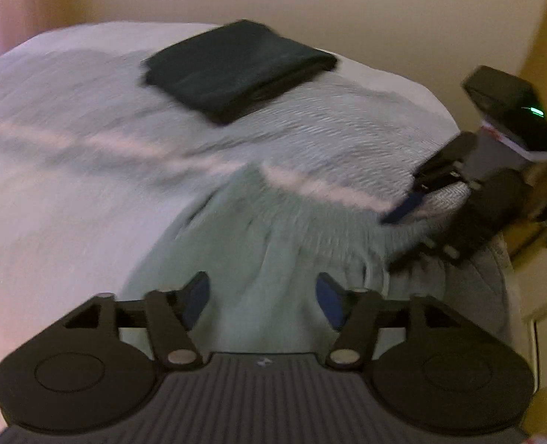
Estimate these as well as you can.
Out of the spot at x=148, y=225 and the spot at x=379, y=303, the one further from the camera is the spot at x=148, y=225.
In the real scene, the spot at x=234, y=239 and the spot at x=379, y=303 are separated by 16.1cm, point to point.
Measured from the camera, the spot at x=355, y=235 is 26.4cm away.
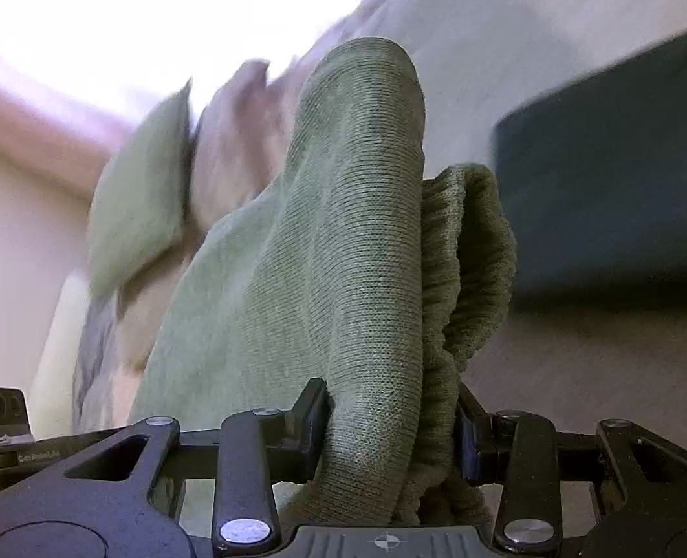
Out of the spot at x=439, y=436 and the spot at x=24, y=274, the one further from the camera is the spot at x=24, y=274.
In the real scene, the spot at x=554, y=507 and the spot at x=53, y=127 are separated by 237.6cm, point to point.
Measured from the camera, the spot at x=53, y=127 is 185.6cm away.
